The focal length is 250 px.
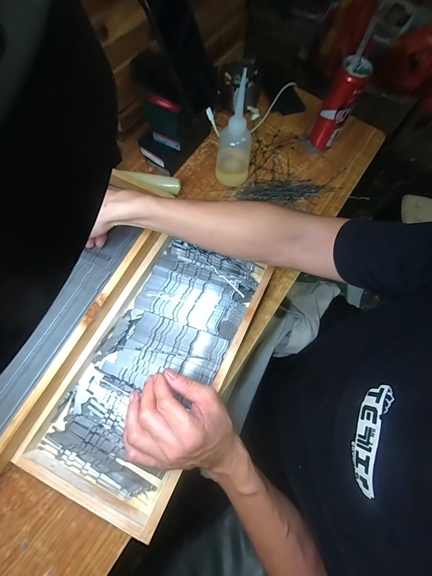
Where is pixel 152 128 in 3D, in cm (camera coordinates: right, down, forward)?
(-11.0, -27.6, 44.2)

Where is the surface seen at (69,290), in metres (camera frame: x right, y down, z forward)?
(-0.213, 0.004, 0.378)

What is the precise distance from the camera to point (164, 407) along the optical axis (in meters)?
0.274

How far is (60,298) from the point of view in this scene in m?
0.374

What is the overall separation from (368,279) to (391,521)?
20.6cm

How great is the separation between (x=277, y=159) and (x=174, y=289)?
365 millimetres

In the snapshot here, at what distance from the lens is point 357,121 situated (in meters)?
0.576

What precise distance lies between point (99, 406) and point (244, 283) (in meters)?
0.275

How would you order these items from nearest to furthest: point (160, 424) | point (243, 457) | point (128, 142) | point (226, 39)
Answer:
point (160, 424) → point (243, 457) → point (128, 142) → point (226, 39)

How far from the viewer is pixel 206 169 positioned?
52.1 cm

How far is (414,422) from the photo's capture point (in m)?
0.198

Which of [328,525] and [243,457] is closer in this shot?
[328,525]

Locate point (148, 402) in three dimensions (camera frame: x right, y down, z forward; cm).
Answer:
(-7.7, 12.9, 28.9)

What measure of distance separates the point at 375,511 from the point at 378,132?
697mm

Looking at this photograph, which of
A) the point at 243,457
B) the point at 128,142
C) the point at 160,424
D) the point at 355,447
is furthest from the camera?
the point at 128,142

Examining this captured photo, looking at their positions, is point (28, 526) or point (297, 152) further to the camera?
point (297, 152)

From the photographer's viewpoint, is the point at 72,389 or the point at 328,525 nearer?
the point at 328,525

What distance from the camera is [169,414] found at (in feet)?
0.889

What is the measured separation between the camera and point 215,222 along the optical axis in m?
0.315

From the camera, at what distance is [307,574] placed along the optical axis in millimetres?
289

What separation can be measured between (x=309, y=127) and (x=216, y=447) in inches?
26.10

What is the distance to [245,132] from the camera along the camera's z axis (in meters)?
0.422

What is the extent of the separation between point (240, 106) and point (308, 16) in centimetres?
206.5
